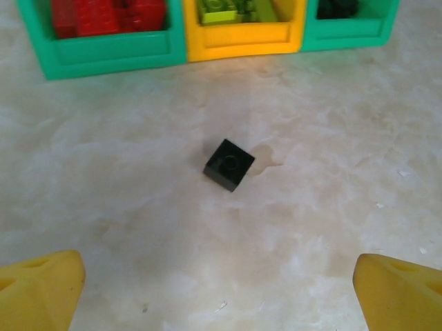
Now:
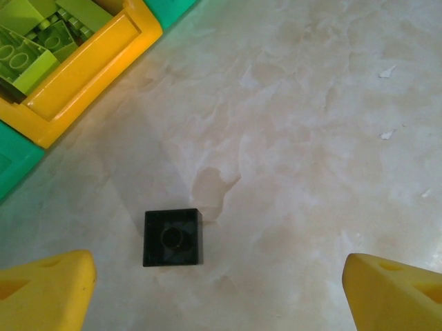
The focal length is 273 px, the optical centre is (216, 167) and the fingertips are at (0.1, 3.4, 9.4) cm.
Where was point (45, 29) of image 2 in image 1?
out of view
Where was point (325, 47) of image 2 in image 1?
[379, 133]
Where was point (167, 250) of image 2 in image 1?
[218, 169]
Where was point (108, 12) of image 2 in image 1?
[277, 16]
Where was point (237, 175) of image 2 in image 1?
[282, 162]
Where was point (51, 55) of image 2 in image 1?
[233, 14]
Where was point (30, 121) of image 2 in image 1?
[197, 39]
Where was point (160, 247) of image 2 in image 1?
[219, 162]
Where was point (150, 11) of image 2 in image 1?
[303, 35]
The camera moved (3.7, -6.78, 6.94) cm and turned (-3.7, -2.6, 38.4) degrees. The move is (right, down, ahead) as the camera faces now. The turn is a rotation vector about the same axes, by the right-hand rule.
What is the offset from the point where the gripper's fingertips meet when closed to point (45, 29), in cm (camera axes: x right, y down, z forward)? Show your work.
In image 1: out of view, so can't triangulate
Depth by eye ≈ 21.0 cm
Right of the camera ≈ -13.4 cm
Down from the camera ≈ -10.8 cm
From the fingertips = (right, down, depth) - fingertips = (-13.4, -10.8, 21.0) - (0.1, 3.4, 9.4) = (-13.5, -14.2, 11.6) cm
Would closing now pinch that exact spot? no
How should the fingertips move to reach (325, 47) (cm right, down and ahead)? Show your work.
In image 1: (379, 133)
Lens distortion: small
Without the rotation = (379, 133) rotated by (3.7, 2.6, -38.4) degrees = (334, 12)
Shift in y = 12 - 47 = -35 px
Pixels from centre = 12 - 167 = -155 px
Depth = (focal length · move down - pixels from centre · move ahead) / shift = (273 · (-6.78) - (-155) · 6.94) / (-35) = (-1850.94 - (-1075.7)) / (-35) = -775.24 / (-35) = 22.1 cm
Right of the camera ≈ 8.9 cm
Down from the camera ≈ -9.8 cm
From the fingertips = (right, down, depth) - fingertips = (8.9, -9.8, 22.1) - (0.1, 3.4, 9.4) = (8.8, -13.2, 12.7) cm
Would closing now pinch that exact spot? no
